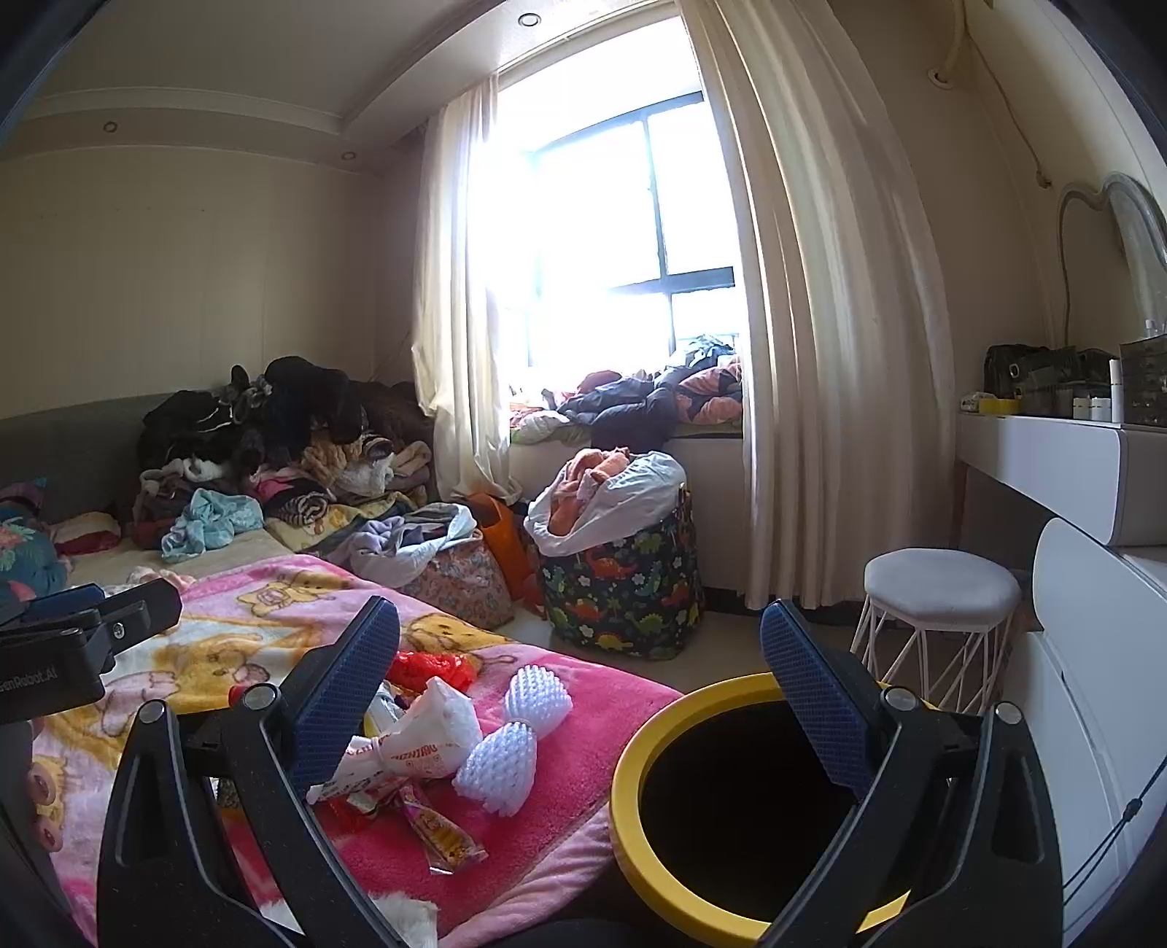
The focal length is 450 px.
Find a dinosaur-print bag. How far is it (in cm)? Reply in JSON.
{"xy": [634, 597], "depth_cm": 124.4}
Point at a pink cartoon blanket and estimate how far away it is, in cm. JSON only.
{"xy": [249, 623], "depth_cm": 52.7}
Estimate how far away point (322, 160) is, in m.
2.027
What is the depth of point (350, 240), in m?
2.384
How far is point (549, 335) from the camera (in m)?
2.667
